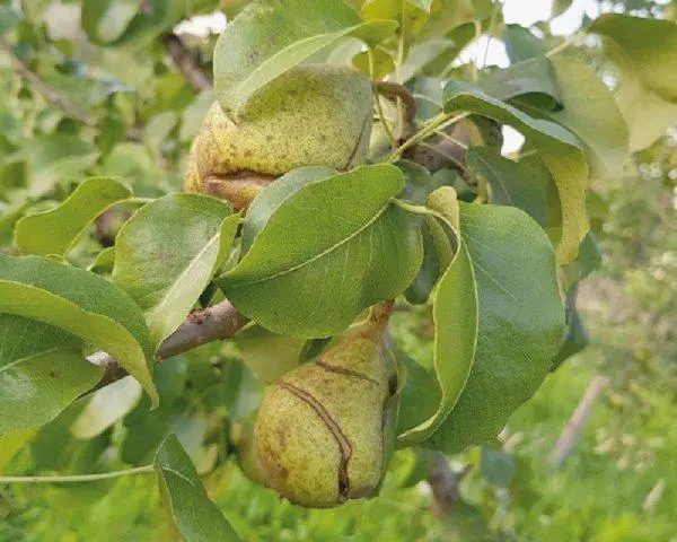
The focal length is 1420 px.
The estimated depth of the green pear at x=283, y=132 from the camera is 18.5 in.
